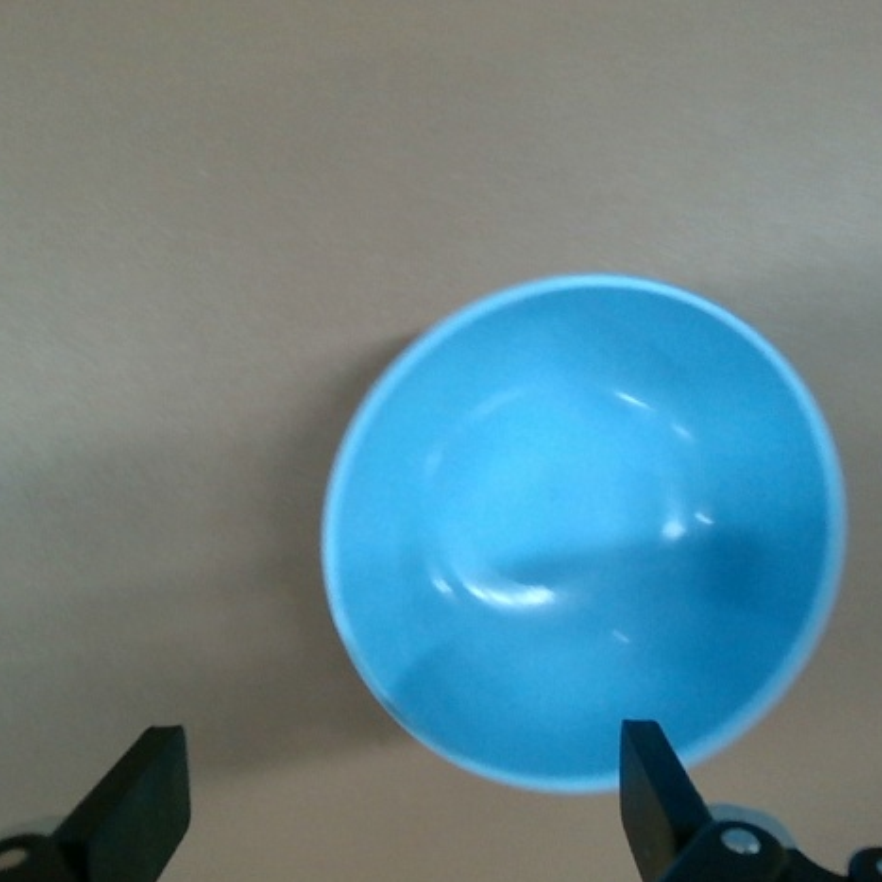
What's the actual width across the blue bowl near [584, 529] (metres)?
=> Approx. 0.138 m
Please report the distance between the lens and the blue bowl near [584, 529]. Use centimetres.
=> Approx. 23.9 cm
